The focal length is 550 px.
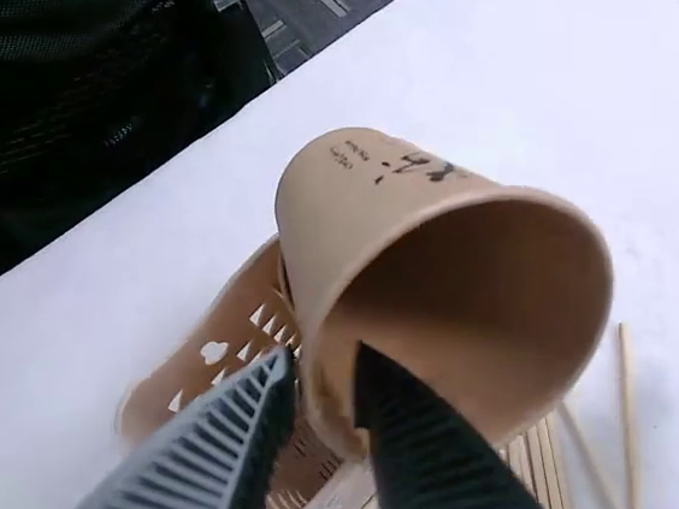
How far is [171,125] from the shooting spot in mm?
754

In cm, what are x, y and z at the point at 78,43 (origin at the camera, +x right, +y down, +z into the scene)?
(-28.3, -22.9, 58.6)

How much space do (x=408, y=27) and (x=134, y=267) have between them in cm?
27.1

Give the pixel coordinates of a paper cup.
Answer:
[443,262]

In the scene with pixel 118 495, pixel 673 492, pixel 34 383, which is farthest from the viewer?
pixel 34 383

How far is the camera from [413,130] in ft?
1.240

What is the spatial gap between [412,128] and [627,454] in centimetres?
23.2

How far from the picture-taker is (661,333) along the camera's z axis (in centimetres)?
31.1

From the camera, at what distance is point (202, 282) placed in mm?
375

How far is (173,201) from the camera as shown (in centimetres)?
40.4

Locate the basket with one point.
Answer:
(199,364)

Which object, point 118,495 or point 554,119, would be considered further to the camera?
point 554,119

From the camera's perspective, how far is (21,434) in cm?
35.3

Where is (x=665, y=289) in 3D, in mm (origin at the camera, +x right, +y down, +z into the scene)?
(183, 20, 320)

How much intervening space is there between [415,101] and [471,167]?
0.213 ft

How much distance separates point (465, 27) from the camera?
1.329 ft

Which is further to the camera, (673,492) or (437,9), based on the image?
(437,9)

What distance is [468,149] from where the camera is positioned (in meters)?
0.366

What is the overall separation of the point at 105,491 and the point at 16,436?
0.329 m
